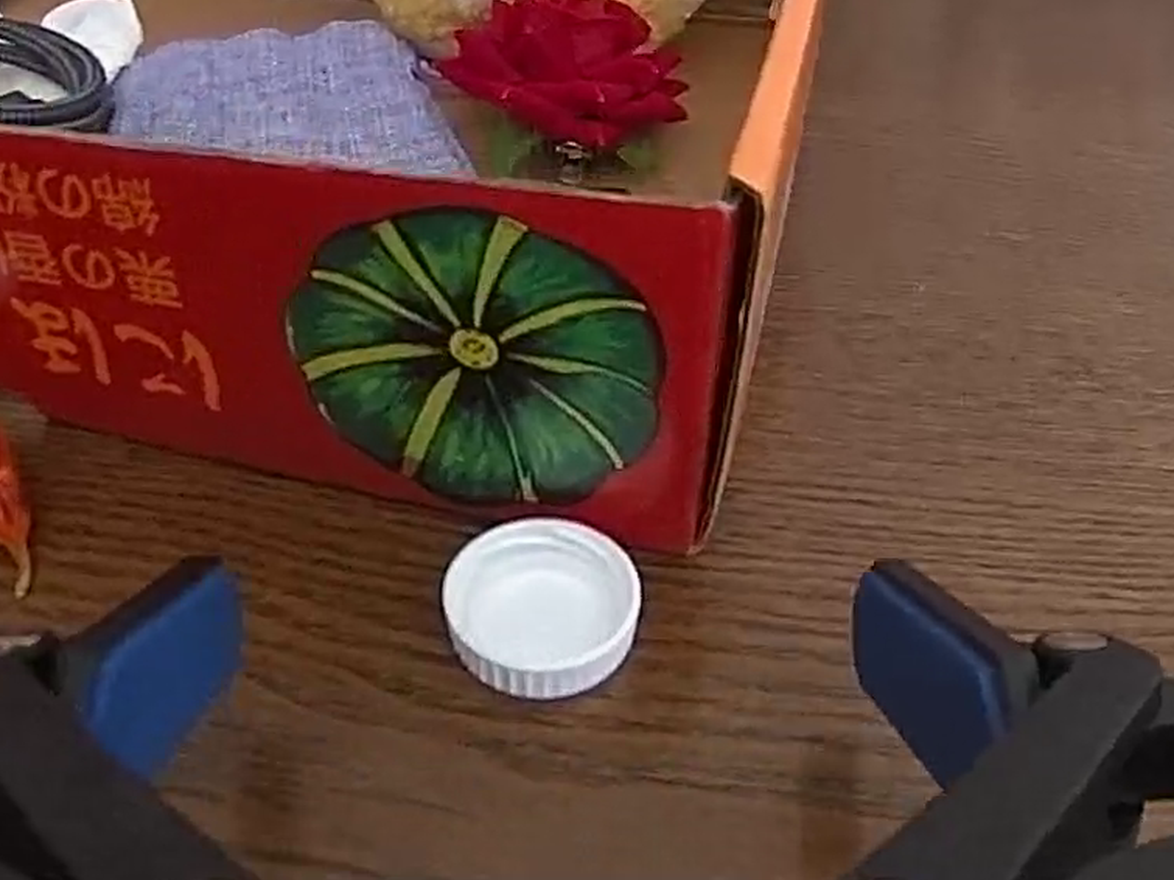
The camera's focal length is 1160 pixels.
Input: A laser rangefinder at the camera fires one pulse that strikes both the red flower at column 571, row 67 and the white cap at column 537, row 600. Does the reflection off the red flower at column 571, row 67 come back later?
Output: Yes.
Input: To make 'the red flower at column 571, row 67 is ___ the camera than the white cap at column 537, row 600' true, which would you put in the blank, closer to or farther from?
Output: Farther from.
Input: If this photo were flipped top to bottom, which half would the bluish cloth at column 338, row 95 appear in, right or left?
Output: Left.
